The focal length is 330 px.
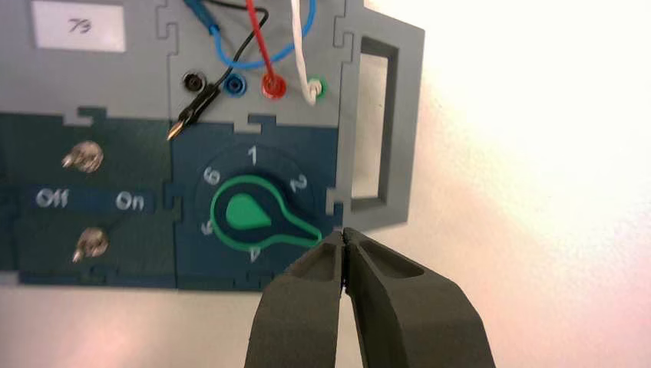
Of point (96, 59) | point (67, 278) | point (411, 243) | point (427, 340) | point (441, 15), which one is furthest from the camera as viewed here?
point (411, 243)

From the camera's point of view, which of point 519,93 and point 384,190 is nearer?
point 384,190

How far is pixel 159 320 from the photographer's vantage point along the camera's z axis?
309 millimetres

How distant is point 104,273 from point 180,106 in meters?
0.12

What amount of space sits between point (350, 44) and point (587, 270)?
12.63 inches

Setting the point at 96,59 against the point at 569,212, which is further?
the point at 569,212

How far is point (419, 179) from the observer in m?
0.29

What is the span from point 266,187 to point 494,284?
0.844ft

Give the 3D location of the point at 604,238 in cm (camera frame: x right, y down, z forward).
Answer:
(26.9, 5.5, 31.0)

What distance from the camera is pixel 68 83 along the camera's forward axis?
18.7 cm

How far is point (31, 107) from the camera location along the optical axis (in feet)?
0.62

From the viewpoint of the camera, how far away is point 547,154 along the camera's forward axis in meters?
0.29

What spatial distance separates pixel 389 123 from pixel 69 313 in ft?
1.11

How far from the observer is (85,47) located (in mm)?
184

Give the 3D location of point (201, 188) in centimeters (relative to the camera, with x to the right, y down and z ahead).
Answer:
(-7.5, 0.4, 20.0)

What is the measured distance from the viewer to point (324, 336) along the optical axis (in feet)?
0.23

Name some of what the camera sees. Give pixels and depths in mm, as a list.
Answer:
- knob (250, 214): 182 mm

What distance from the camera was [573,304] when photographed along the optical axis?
1.059 feet
